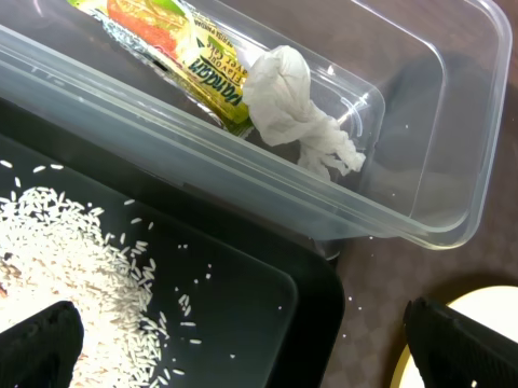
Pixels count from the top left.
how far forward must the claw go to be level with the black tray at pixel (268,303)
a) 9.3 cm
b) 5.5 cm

a

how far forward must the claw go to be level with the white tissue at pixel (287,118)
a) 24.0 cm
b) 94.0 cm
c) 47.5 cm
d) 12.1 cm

d

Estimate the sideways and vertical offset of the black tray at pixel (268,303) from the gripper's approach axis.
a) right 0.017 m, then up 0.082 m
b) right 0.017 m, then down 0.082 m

b

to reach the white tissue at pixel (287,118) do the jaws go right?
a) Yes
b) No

a

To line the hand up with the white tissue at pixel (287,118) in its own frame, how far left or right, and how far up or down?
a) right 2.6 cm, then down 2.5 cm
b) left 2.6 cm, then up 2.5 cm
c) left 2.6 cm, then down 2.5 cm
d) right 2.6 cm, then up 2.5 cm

d

